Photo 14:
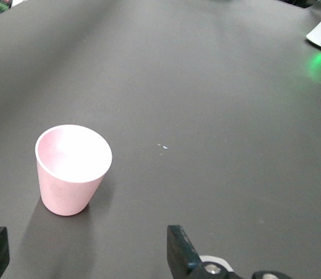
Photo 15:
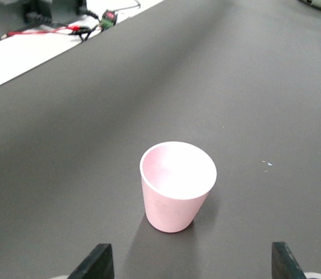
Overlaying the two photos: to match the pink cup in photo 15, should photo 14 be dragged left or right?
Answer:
Right
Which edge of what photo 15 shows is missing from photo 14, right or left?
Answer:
Left
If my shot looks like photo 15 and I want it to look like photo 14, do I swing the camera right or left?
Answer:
Right
